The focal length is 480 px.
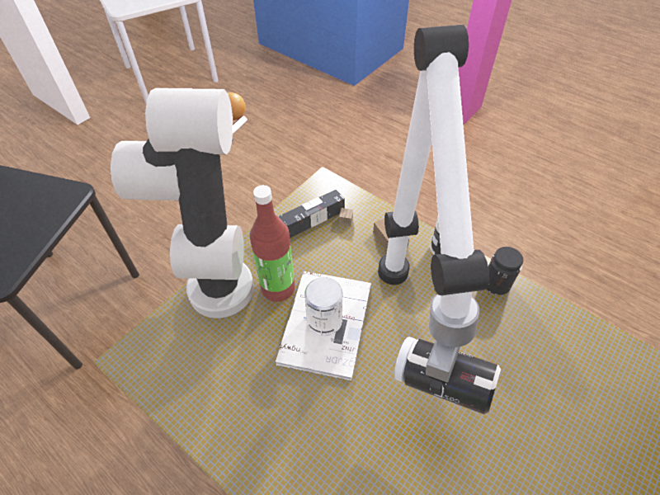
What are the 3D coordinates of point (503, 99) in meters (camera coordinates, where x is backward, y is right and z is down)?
(-2.513, 0.908, -0.775)

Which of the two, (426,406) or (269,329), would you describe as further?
(269,329)

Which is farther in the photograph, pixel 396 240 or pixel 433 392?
pixel 396 240

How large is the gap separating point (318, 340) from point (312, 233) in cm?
29.4

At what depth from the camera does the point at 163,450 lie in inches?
56.60

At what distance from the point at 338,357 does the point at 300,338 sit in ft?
0.286

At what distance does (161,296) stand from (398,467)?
121.2cm

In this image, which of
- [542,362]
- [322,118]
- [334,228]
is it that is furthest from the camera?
[322,118]

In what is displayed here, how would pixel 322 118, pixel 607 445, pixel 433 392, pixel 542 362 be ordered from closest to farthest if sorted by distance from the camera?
pixel 433 392 → pixel 607 445 → pixel 542 362 → pixel 322 118

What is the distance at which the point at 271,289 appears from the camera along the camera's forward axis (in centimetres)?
101.2

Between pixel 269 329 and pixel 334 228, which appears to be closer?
pixel 269 329

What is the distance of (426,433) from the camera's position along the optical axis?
2.864 ft

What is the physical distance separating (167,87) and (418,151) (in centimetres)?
222.3

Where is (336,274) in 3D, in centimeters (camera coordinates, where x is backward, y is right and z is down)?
(-109.2, 1.4, 6.1)

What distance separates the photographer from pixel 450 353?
663 mm

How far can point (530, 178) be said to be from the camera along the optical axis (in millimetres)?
2146

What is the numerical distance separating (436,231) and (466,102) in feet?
4.796

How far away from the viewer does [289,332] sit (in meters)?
0.984

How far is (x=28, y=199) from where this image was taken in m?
1.449

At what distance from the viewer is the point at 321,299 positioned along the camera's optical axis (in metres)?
0.904

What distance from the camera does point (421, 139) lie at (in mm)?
740

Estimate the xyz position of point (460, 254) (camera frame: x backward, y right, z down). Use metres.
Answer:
(-0.589, 0.160, 0.009)

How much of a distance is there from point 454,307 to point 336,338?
0.395 m
